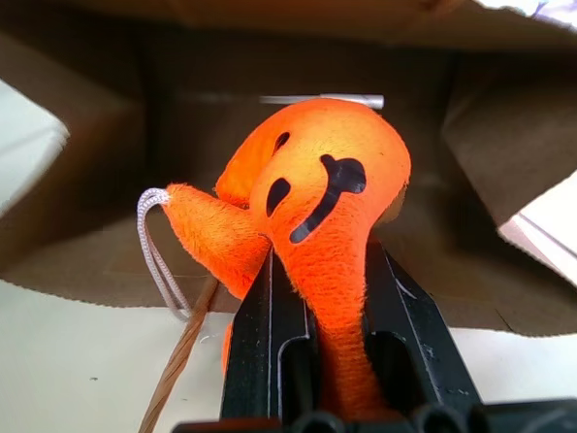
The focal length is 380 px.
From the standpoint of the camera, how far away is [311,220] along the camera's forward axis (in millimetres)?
71

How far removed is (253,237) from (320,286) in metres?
0.03

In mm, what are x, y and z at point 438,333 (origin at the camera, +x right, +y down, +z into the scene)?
(24, 19, 61)

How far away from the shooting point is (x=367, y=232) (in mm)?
74

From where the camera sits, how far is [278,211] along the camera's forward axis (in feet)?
0.25

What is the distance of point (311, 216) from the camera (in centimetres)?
7.1

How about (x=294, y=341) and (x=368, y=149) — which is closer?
(x=294, y=341)

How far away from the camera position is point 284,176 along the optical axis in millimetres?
81

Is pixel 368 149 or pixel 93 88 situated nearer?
pixel 368 149

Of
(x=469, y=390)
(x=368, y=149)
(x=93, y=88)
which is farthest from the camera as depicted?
(x=93, y=88)

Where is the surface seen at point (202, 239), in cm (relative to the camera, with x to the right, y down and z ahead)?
(-2.4, 0.6, 10.5)

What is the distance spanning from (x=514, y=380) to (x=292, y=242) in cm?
15.0

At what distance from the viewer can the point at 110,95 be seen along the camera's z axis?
0.19 meters

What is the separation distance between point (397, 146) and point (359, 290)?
4.3cm

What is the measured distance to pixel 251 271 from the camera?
97 mm

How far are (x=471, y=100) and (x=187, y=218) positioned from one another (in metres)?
0.17

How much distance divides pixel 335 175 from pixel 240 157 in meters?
0.05

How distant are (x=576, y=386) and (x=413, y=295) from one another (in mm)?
153

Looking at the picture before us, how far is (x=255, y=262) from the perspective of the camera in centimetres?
9.6

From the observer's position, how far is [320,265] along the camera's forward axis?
0.07 metres

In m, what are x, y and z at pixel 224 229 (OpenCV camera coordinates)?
(-0.017, 0.003, 0.101)

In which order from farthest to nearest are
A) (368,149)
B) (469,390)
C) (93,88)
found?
1. (93,88)
2. (368,149)
3. (469,390)
